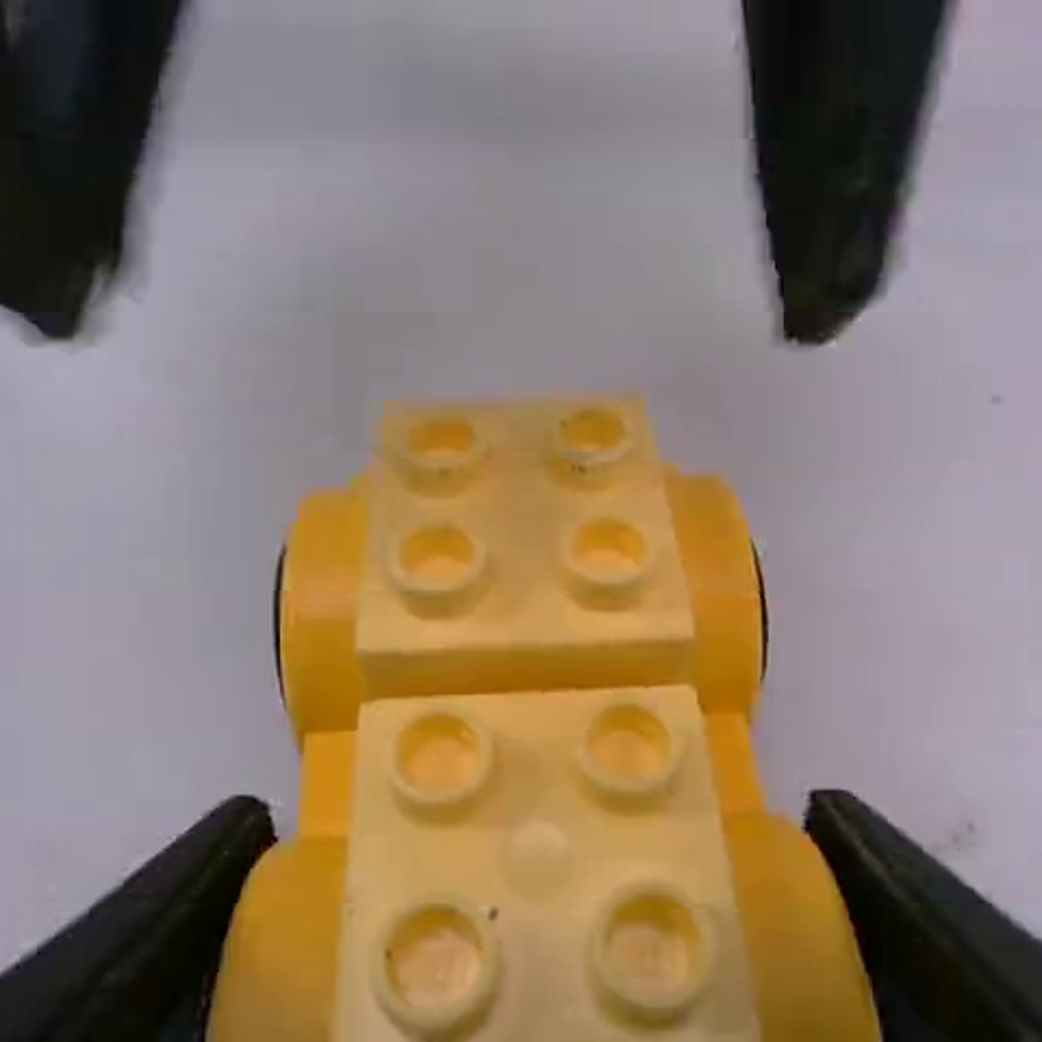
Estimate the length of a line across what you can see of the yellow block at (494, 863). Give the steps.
Real size ≈ 3.0 cm
Opposite edges: (350, 863), (726, 863)
Size in the image = 726 − 350 = 376 px
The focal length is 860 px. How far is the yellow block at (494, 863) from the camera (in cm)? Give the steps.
Distance = focal length × real size / size in the image = 860 × 3.0 / 376 = 6.9 cm
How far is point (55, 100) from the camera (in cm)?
6.6
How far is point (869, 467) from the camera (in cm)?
15.3
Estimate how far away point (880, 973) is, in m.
0.074
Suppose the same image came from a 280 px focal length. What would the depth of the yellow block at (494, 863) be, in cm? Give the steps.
Distance = focal length × real size / size in the image = 280 × 3.0 / 376 = 2.2 cm
